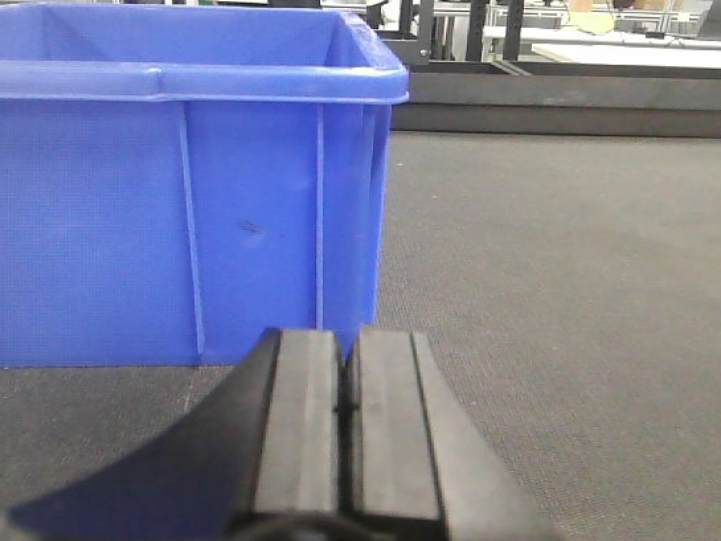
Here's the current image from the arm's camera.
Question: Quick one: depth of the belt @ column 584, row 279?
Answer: 20.7 inches

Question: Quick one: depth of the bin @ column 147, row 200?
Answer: 12.7 inches

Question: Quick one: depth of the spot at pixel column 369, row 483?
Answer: 3.6 inches

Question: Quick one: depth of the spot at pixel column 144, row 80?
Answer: 11.3 inches

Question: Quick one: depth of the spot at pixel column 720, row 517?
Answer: 11.9 inches

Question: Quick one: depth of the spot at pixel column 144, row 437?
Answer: 12.5 inches

